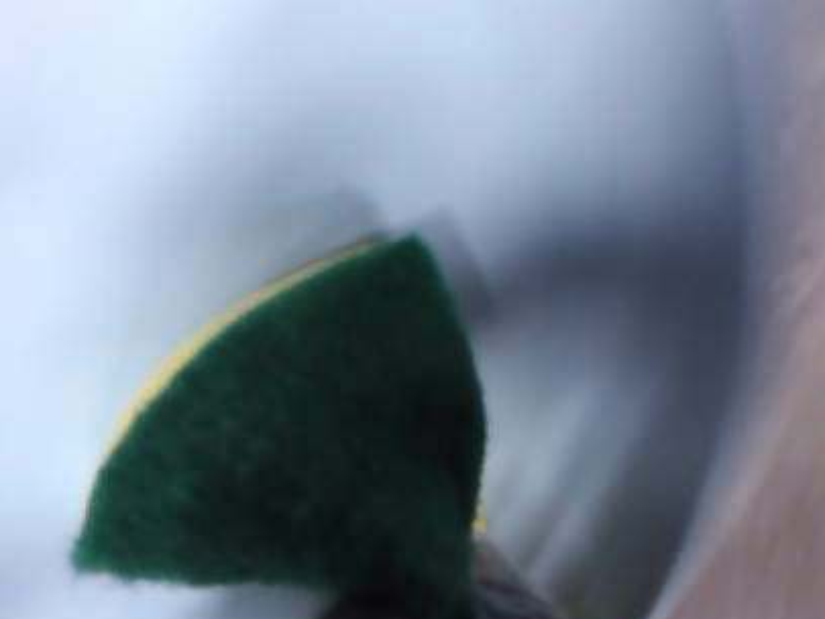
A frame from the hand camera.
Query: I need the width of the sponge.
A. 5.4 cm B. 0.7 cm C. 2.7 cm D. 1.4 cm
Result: A
